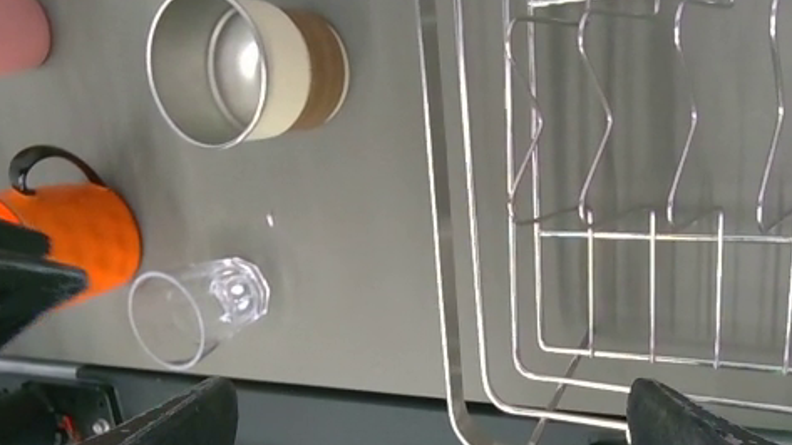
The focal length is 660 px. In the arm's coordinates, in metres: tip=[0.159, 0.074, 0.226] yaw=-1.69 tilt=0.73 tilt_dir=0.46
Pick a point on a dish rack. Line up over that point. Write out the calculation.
Dish rack: pixel (705, 104)
Where the gripper would land: (618, 236)
Offset right in the image ≈ 0.035 m
Offset up in the image ≈ 0.066 m
Image right, in the arm's axes = (cos(yaw), sin(yaw)) = (cos(-1.69), sin(-1.69)) = (-0.119, -0.993)
Image up, in the arm's axes = (-sin(yaw), cos(yaw)) = (0.993, -0.119)
Move = offset right · image right + offset up · image up = 0.035 · (-0.119, -0.993) + 0.066 · (0.993, -0.119) = (0.061, -0.043) m
Goal = tip + move = (0.159, 0.074) + (0.061, -0.043) = (0.220, 0.031) m
Length of the move = √(0.061² + (-0.043)²) = 0.075 m
Lined up before the move (within 0.02 m)? 0.075 ≥ 0.02, so no
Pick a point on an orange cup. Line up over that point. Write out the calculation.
Orange cup: pixel (87, 221)
Where the gripper would land: (618, 236)
Offset right in the image ≈ -0.356 m
Offset up in the image ≈ -0.015 m, ignoring height (the point only appears above the landing spot because of the viewpoint)
Image right, in the arm's axes = (cos(yaw), sin(yaw)) = (cos(-1.69), sin(-1.69)) = (-0.119, -0.993)
Image up, in the arm's axes = (-sin(yaw), cos(yaw)) = (0.993, -0.119)
Move = offset right · image right + offset up · image up = -0.356 · (-0.119, -0.993) + (-0.015) · (0.993, -0.119) = (0.027, 0.355) m
Goal = tip + move = (0.159, 0.074) + (0.027, 0.355) = (0.186, 0.429) m
Length of the move = √(0.027² + 0.355²) = 0.356 m
Lined up before the move (within 0.02 m)? 0.356 ≥ 0.02, so no
